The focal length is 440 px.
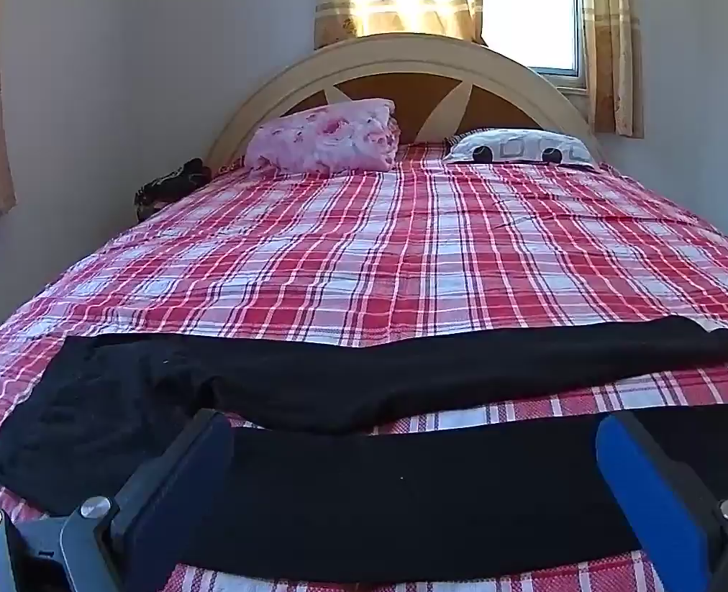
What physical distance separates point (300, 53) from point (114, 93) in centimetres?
101.5

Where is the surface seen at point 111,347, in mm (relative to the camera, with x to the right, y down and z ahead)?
(-334, 68, 511)

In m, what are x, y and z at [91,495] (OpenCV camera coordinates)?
(-0.247, 0.176, 0.308)

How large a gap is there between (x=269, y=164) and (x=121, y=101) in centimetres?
118.4

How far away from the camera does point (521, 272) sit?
674mm

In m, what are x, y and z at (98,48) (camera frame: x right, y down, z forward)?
(-1.371, -1.206, 1.657)

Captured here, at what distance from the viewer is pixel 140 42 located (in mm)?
1836

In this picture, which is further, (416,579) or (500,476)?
(500,476)

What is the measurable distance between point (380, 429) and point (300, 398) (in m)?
0.090

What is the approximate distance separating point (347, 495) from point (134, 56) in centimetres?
243.8

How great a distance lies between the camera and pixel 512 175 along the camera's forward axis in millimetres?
1380

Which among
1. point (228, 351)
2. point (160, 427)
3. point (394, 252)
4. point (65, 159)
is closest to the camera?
point (160, 427)

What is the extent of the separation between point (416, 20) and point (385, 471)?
6.515 ft

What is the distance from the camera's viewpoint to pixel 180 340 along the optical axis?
0.537m

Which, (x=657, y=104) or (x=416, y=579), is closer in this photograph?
(x=416, y=579)

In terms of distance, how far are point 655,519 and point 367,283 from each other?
0.609 meters

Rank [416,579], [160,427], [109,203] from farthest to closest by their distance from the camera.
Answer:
1. [109,203]
2. [160,427]
3. [416,579]

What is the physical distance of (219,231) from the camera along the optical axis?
992 millimetres

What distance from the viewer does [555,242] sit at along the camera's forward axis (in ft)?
2.640

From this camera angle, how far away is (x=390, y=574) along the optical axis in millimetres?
254

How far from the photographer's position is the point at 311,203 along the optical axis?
1152mm

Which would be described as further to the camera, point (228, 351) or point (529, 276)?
point (529, 276)

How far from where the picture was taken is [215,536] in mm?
283
